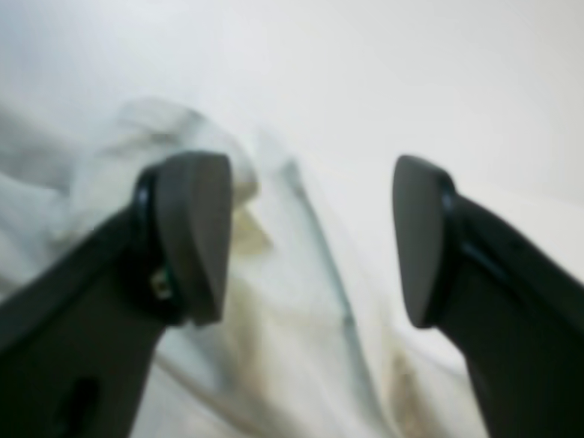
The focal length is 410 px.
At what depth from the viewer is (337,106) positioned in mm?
215

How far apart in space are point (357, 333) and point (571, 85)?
20.0 centimetres

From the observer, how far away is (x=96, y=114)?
0.625 feet

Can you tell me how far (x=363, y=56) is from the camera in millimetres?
218

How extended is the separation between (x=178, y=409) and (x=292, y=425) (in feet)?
0.18

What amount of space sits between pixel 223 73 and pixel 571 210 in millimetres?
215

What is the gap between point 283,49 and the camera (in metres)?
0.21

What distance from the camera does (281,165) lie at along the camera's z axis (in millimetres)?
207

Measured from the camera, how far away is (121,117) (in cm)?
19.1

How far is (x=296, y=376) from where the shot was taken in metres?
0.20

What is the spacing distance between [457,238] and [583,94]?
234 mm

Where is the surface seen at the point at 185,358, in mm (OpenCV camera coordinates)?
(-48, 64, 192)

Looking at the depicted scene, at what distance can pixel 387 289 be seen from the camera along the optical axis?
0.21m

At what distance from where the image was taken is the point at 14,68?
0.608 feet

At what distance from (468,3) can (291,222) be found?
166 millimetres

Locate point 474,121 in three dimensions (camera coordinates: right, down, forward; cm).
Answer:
(10.5, -5.6, 22.9)

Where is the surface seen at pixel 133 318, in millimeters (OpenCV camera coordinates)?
(-31, 19, 82)

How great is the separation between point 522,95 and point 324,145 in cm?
12.7
